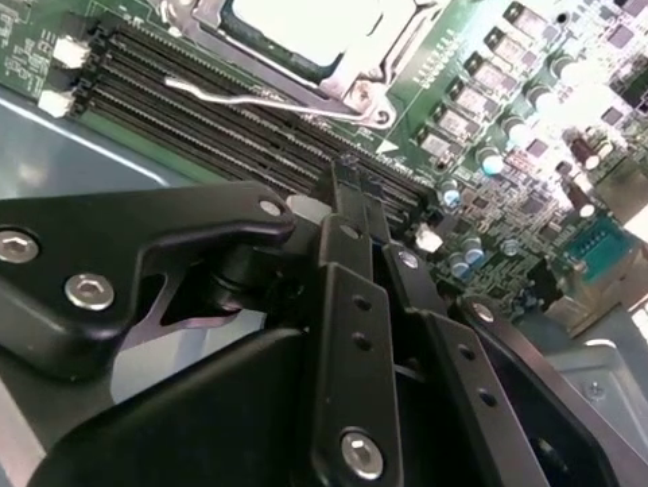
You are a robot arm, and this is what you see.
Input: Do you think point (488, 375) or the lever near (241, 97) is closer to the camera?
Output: point (488, 375)
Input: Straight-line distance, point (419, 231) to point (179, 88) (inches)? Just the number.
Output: 4.2
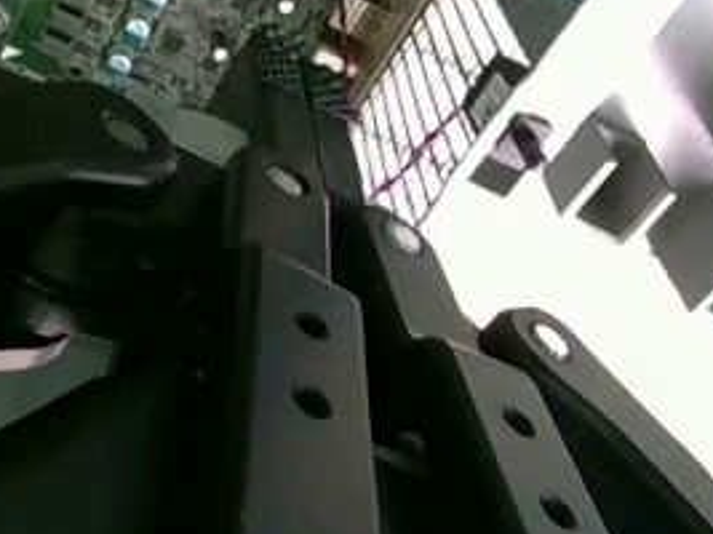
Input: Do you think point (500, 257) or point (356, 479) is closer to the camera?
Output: point (356, 479)
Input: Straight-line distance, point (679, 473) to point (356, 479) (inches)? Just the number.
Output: 1.7
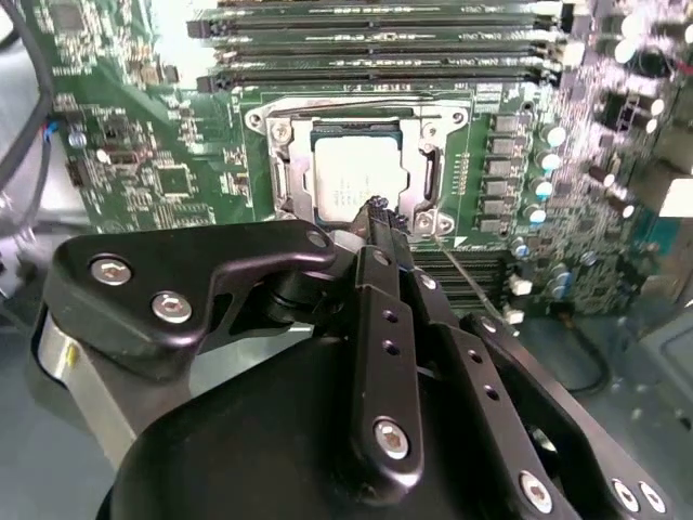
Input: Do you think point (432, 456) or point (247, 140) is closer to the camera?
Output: point (432, 456)
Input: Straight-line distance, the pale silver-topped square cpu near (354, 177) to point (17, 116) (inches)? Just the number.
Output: 6.7
